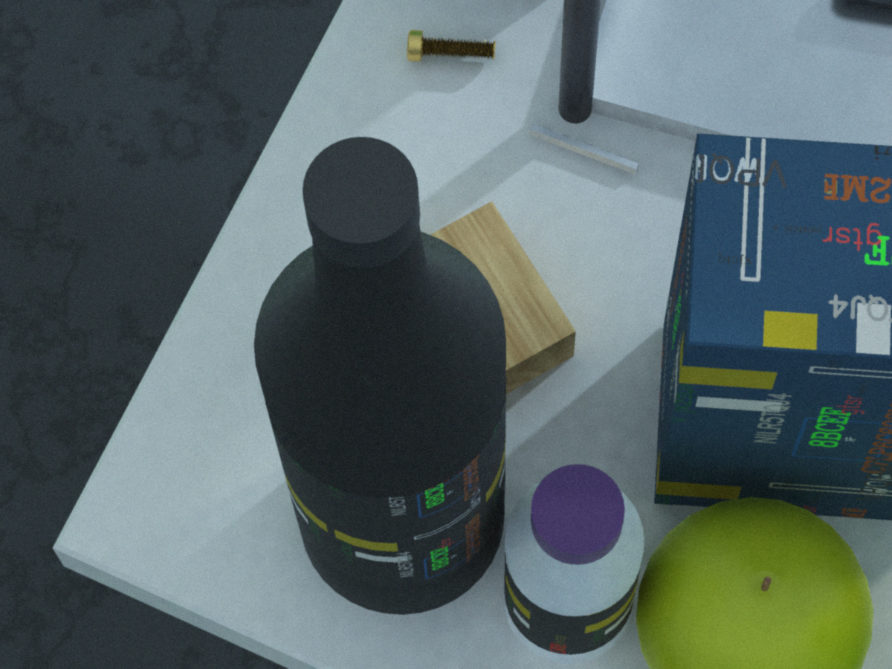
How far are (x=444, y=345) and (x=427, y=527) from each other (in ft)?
0.369

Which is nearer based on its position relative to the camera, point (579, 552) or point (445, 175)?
point (579, 552)

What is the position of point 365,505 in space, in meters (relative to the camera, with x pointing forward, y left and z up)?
(0.791, 0.025, -0.053)

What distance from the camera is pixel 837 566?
2.810 ft

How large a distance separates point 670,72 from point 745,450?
0.183m

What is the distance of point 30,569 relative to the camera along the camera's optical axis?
5.321 ft

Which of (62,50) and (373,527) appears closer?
(373,527)

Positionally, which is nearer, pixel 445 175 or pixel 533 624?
pixel 533 624

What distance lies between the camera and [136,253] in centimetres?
169.6

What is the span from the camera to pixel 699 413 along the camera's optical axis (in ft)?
2.733

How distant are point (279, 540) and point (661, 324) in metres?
0.166

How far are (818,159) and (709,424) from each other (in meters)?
0.103

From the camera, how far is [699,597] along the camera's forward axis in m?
0.850

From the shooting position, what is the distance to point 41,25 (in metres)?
1.756

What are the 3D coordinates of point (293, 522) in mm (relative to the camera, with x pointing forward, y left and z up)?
(935, 56, -70)

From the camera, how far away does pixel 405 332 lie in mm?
711

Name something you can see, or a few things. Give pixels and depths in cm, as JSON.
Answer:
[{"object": "bolt", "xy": [446, 47], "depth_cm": 99.2}]

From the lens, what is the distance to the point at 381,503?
788 millimetres
